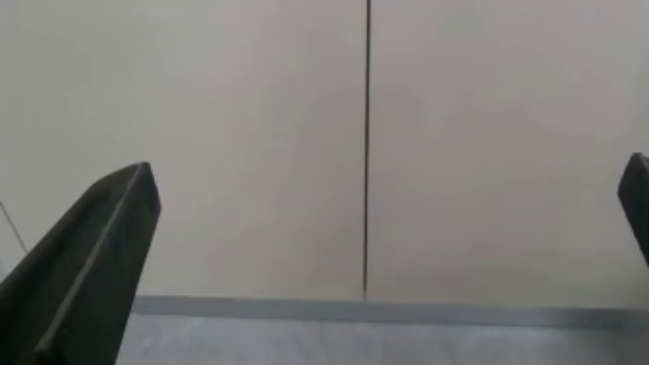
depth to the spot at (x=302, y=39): 53 cm.
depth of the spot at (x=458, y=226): 67 cm.
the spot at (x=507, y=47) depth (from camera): 53 cm.
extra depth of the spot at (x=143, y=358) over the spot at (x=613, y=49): 34 cm.
